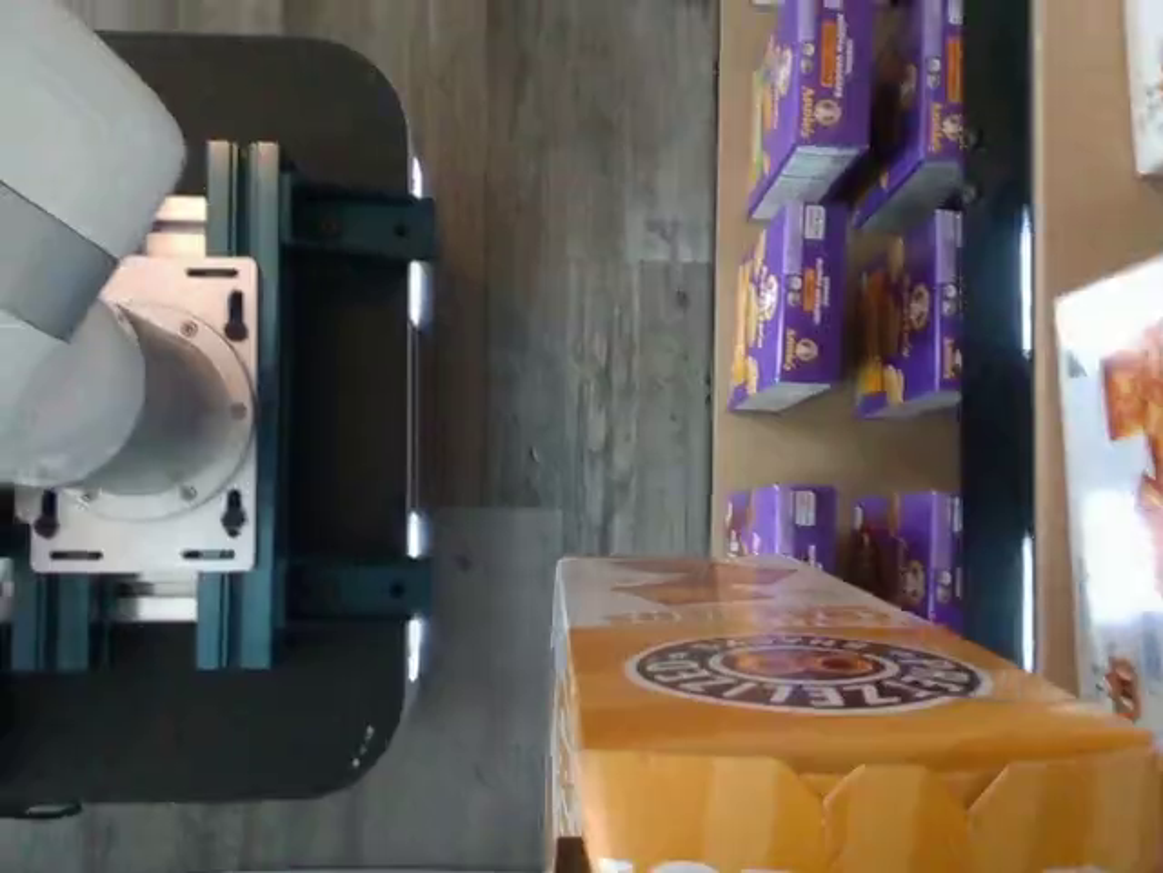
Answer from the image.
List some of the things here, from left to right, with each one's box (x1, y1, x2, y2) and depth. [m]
1. cardboard box: [725, 486, 838, 573], 0.809 m
2. purple snack box: [731, 202, 849, 411], 0.819 m
3. purple snack box: [747, 0, 874, 220], 0.833 m
4. cardboard box: [849, 491, 965, 633], 0.872 m
5. purple snack box: [854, 0, 965, 233], 0.851 m
6. cardboard box: [856, 211, 961, 418], 0.886 m
7. purple snack box: [889, 211, 961, 416], 0.843 m
8. purple snack box: [896, 491, 963, 633], 0.826 m
9. white food box: [1056, 258, 1163, 740], 0.328 m

